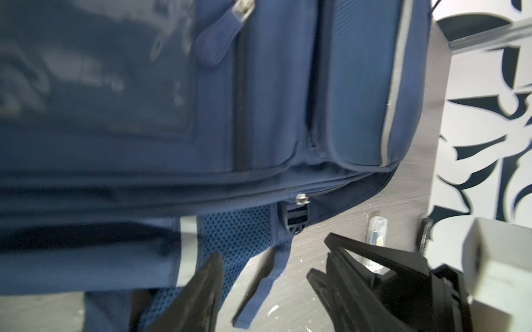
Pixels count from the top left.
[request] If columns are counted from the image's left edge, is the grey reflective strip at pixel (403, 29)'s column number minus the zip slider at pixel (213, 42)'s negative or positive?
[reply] Positive.
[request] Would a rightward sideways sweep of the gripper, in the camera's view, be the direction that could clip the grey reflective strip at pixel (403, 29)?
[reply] Yes.
